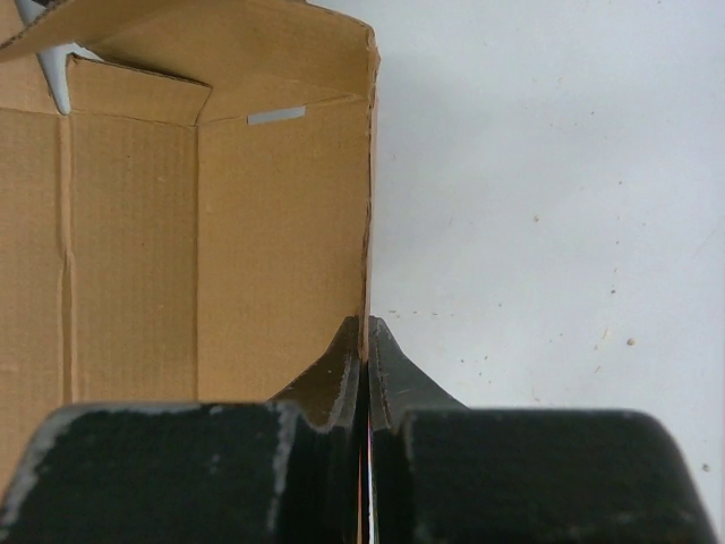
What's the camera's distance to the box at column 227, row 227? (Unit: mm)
220 mm.
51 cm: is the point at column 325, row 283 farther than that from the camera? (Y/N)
N.
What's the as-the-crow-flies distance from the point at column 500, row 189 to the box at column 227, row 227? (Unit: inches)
7.2 in.
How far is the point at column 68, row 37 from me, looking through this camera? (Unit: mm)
168 mm.
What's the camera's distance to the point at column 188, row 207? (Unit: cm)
21.8 cm.
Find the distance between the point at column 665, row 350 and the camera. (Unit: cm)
43.2 cm.
